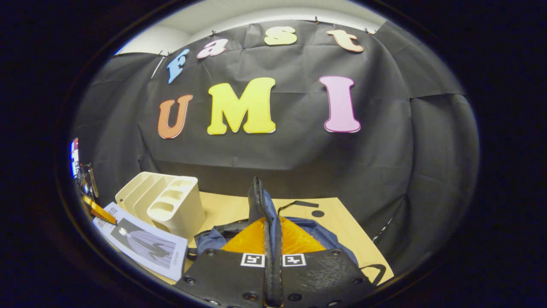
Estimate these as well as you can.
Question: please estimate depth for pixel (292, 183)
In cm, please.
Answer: 64.8

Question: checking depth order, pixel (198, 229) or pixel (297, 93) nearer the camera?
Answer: pixel (198, 229)

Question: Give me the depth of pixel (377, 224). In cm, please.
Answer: 59.0

